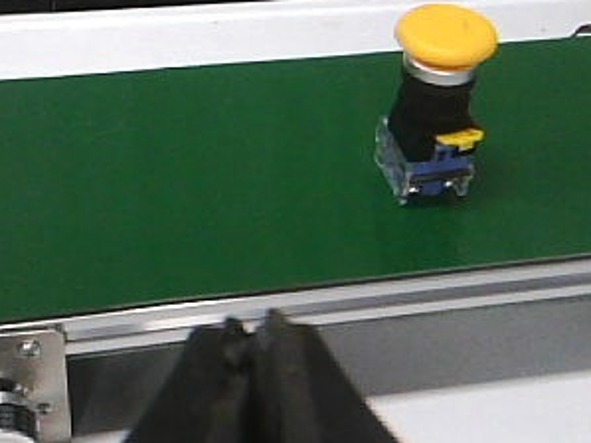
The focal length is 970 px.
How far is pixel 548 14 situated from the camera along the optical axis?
0.653 meters

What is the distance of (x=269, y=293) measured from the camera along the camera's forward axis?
361 mm

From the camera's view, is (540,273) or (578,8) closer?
(540,273)

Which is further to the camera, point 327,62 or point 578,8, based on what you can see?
point 578,8

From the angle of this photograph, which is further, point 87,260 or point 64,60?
point 64,60

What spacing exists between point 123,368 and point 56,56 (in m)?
0.243

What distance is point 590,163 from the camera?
42.6 cm

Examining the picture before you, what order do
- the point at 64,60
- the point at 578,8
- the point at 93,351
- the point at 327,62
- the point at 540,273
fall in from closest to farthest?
1. the point at 93,351
2. the point at 540,273
3. the point at 327,62
4. the point at 64,60
5. the point at 578,8

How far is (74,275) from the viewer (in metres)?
0.358

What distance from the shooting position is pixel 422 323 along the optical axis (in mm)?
445

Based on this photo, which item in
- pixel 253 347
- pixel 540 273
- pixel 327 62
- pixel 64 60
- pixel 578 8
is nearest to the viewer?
pixel 253 347

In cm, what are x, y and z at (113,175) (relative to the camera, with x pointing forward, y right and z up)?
(40.1, -7.6, 1.9)

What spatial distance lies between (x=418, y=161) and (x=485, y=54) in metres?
0.051

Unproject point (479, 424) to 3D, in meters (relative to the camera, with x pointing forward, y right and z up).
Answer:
(0.409, 0.075, -0.083)

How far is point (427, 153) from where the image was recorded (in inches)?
14.89

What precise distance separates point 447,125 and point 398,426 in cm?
12.7

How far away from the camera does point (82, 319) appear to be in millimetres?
346

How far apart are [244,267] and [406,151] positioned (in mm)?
79

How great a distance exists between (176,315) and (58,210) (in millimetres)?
70

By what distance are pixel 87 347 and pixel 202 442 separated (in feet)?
0.906

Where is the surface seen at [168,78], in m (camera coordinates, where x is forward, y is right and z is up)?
(0.454, -0.060, 0.068)

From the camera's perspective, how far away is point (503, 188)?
16.09 inches

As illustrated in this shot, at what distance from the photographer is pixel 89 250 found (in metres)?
0.369
